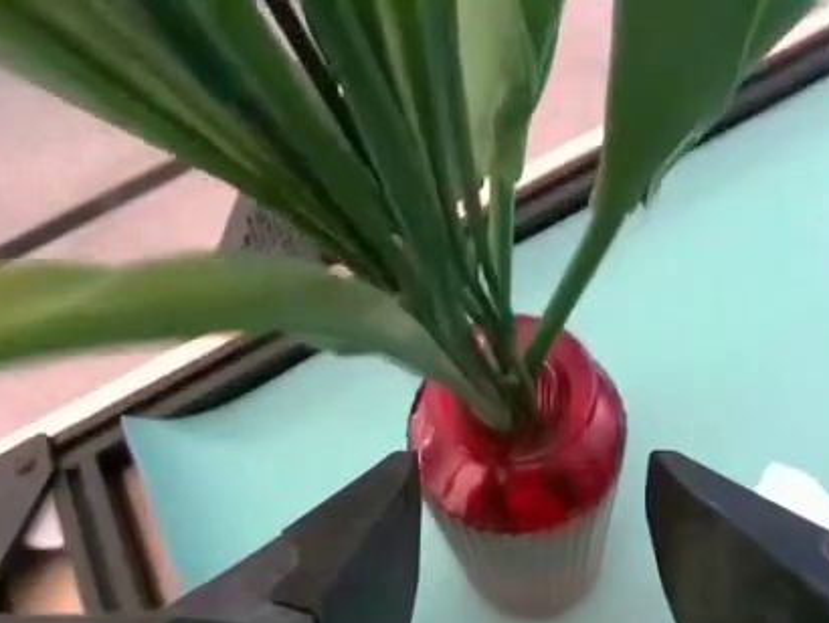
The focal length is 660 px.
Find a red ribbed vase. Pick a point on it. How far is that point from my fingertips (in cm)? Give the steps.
Where the fingertips would meet: at (534, 485), depth: about 11.0 cm
Red ribbed vase: at (516, 476), depth: about 13.0 cm
Forward = object depth - fingertip depth = 13.0 - 11.0 = 2.0 cm
Right of the fingertips: about -0.2 cm
Down from the fingertips: about 0.2 cm
Straight-line distance = sqrt(forward^2 + right^2 + down^2) = sqrt(2.0^2 + (-0.2)^2 + 0.2^2) = 2.0 cm
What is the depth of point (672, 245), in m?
0.303
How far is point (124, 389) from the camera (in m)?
0.284
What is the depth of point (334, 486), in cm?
25.7
